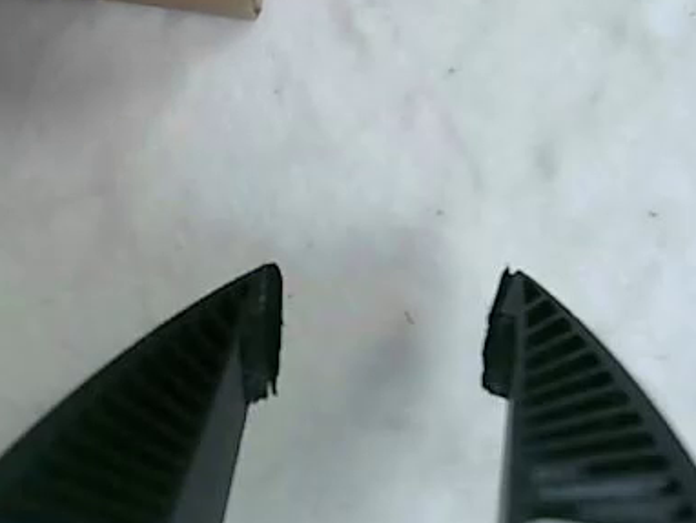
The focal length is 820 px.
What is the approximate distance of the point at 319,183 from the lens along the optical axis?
0.510 feet

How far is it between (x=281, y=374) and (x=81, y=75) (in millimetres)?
70

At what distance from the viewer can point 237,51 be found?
15.7 centimetres

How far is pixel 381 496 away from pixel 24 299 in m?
0.08

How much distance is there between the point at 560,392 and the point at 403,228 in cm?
5.7

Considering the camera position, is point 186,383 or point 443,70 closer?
point 186,383

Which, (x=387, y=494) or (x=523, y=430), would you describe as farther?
(x=387, y=494)

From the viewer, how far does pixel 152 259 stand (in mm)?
156

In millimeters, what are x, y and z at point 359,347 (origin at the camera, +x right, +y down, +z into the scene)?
(2, 16, 153)

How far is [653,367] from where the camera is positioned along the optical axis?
0.15 meters

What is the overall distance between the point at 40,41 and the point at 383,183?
0.07 meters

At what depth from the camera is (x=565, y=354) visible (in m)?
0.11

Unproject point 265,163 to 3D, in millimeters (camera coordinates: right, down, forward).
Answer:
(-16, -19, 156)

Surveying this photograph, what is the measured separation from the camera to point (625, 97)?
155mm

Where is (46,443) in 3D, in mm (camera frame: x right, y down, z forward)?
(-34, 20, 94)

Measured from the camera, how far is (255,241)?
0.15 m

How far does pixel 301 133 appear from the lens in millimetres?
156

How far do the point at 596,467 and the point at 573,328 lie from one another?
0.03m

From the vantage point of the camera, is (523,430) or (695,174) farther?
(695,174)

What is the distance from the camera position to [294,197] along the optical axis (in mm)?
155
